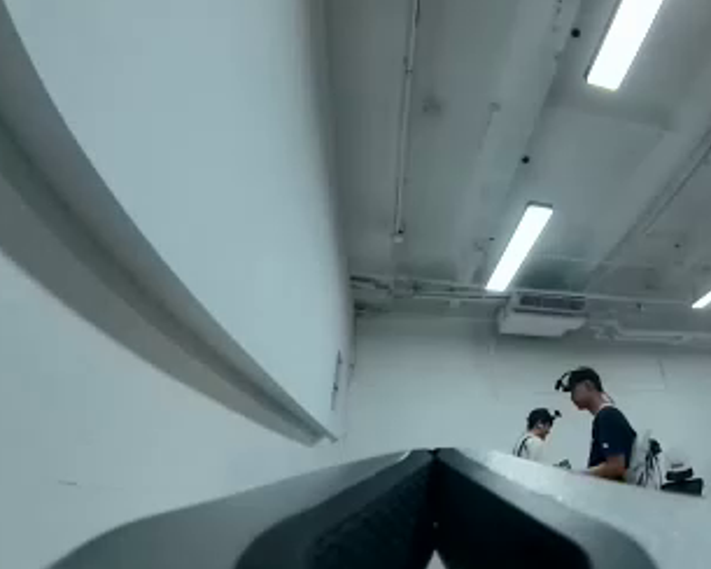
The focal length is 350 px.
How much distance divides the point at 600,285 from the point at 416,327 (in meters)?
2.456

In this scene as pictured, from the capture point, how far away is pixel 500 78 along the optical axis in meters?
1.856

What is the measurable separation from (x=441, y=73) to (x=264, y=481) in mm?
2617

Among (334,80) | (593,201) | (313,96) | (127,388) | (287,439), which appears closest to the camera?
(127,388)

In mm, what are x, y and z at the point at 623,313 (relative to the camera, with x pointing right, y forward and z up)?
(3434, 3734, -420)

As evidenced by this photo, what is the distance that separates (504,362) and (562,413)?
0.930m

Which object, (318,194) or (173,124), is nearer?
(173,124)

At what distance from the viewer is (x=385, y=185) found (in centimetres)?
264.5

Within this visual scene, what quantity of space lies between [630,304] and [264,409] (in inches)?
177.19

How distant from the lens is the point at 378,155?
240.9cm

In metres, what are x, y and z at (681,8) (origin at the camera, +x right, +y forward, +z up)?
(1.872, 1.176, 1.670)

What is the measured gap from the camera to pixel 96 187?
0.550 metres

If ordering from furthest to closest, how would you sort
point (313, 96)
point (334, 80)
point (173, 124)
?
point (334, 80) → point (313, 96) → point (173, 124)

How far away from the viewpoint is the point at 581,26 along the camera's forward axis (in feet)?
4.931

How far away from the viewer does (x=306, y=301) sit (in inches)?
78.28

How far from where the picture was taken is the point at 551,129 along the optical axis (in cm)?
215.4

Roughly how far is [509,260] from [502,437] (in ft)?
6.879

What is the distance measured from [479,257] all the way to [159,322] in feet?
9.428

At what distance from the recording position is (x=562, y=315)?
133.33 inches

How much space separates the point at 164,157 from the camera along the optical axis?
68.3 cm

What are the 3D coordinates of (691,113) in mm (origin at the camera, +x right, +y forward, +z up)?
(2412, 1688, 1267)

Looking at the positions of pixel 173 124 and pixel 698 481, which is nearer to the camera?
pixel 173 124

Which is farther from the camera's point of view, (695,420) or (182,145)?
(695,420)
